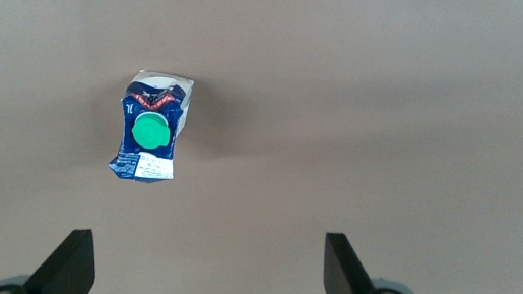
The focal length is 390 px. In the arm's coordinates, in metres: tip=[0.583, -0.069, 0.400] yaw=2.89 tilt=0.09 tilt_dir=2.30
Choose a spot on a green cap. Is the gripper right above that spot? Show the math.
Green cap: at (151, 133)
Where the gripper would land: (206, 94)
Error right in the picture ≈ -0.052 m
Error up in the picture ≈ -0.006 m
Picture right, in the arm's axes = (cos(yaw), sin(yaw)) = (cos(2.89), sin(2.89)) = (-0.969, 0.249)
Picture up, in the arm's axes = (-sin(yaw), cos(yaw)) = (-0.249, -0.969)
Move = error right × picture right + error up × picture up = -0.052 × (-0.969, 0.249) + (-0.006) × (-0.249, -0.969) = (0.052, -0.007) m
Goal = tip + move = (0.583, -0.069) + (0.052, -0.007) = (0.635, -0.076) m
Distance to move = √(0.052² + (-0.007)²) = 0.052 m
Lined up (within 0.02 m)? 0.052 ≥ 0.02, so no
